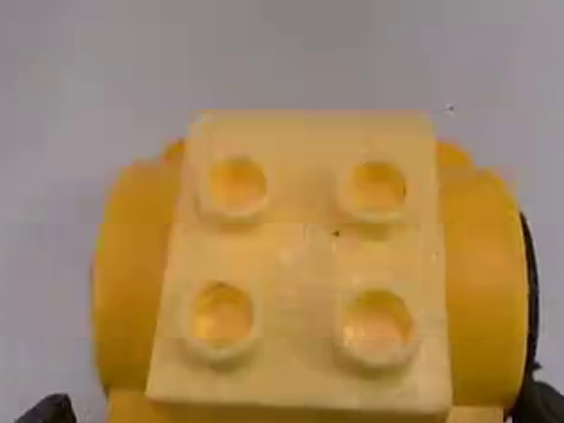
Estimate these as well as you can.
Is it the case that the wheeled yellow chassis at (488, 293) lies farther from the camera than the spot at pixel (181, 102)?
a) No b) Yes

a

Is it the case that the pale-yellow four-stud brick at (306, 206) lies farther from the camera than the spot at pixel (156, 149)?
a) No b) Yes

a

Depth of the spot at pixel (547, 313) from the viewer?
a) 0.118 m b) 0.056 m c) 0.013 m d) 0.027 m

a

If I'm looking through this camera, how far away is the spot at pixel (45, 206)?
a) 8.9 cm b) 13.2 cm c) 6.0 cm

b

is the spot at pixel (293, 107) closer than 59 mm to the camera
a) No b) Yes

a

